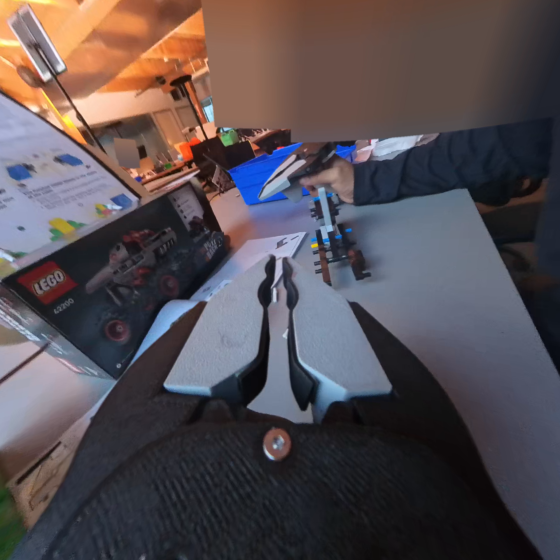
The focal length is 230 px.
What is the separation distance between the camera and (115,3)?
3.487 meters

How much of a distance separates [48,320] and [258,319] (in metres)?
0.233

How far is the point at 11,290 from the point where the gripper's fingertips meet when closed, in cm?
22.0

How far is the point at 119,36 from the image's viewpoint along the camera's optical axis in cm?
379.2

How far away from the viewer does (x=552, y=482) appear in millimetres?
111

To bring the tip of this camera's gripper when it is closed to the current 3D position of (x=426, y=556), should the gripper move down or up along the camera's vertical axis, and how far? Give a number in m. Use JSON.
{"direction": "down", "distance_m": 0.058}

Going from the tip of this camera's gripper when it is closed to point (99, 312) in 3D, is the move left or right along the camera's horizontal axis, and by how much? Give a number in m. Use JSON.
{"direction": "left", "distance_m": 0.188}

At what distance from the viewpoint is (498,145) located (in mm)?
320

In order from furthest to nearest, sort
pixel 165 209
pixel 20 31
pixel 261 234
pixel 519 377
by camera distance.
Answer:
pixel 20 31 → pixel 261 234 → pixel 165 209 → pixel 519 377

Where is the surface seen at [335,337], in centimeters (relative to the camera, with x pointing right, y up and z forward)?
(1.9, -2.0, 7.9)

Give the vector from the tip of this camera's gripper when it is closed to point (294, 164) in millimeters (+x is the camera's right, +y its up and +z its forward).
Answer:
(25, 184, 253)

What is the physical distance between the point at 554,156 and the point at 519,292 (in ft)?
0.366

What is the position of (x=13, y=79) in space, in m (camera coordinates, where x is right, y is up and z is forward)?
(-5.140, 3.868, 4.532)

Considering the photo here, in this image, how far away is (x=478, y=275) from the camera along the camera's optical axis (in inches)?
8.78

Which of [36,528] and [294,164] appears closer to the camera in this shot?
[36,528]

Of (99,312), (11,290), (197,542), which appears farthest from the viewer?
(99,312)

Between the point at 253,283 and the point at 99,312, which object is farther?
the point at 99,312

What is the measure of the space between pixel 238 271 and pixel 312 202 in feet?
0.506

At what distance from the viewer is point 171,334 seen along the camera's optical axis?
80 millimetres

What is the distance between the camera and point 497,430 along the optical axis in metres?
0.132

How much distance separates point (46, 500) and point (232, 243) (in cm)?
40.3

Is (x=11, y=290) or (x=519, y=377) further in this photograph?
(x=11, y=290)

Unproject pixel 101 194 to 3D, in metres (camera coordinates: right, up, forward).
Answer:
(-0.313, 0.149, 0.411)

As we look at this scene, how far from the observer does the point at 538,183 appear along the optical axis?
0.398m

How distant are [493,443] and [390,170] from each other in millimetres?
377

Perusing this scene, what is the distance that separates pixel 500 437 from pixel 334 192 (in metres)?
0.387

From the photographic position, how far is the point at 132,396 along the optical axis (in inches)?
2.45
